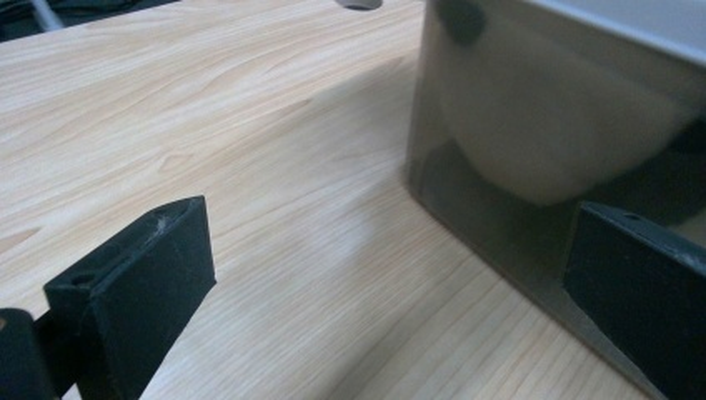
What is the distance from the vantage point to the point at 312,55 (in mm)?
300

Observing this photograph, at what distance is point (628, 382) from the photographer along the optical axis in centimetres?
16.1

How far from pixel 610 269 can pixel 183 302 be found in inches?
3.64

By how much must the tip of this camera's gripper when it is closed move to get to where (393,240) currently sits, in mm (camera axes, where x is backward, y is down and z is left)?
(-83, 14, -13)

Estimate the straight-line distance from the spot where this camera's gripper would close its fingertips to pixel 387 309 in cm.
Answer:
7.5

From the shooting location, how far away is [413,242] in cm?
19.7

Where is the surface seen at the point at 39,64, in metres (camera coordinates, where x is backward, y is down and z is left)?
(-0.266, -0.101, 0.232)

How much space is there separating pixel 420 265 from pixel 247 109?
0.16m

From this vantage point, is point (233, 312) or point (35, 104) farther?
point (35, 104)

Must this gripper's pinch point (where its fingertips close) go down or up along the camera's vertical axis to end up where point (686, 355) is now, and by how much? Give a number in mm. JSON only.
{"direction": "down", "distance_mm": 20}

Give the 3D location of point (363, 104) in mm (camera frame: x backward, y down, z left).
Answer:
(-266, -71, -8)

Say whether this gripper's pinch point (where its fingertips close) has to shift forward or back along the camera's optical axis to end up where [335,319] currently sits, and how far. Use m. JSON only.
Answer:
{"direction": "forward", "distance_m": 0.055}

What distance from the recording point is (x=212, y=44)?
30.0cm

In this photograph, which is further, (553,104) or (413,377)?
(413,377)

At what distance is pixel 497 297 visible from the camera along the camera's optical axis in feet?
0.59

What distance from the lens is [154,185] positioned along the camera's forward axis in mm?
206

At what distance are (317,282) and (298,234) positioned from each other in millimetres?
30

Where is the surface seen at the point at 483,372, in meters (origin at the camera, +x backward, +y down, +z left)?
(-0.159, 0.076, -0.058)

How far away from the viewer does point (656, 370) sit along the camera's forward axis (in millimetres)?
69

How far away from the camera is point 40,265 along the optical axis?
17.2 centimetres

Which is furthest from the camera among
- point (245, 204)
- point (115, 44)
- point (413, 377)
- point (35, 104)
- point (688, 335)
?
point (115, 44)

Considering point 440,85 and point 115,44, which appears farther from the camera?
point 115,44

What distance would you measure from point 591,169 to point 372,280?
0.11 metres

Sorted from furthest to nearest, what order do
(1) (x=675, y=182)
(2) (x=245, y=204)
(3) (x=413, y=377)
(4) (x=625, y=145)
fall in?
(2) (x=245, y=204)
(3) (x=413, y=377)
(4) (x=625, y=145)
(1) (x=675, y=182)

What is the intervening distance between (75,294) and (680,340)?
0.336 ft

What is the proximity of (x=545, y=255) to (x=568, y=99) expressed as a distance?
73mm

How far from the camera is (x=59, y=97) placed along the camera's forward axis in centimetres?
24.6
